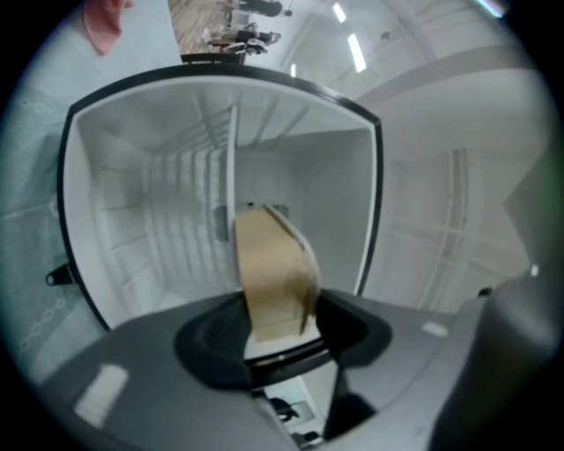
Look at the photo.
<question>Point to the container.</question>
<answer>(273,283)</answer>
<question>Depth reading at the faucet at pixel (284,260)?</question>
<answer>No faucet in view</answer>
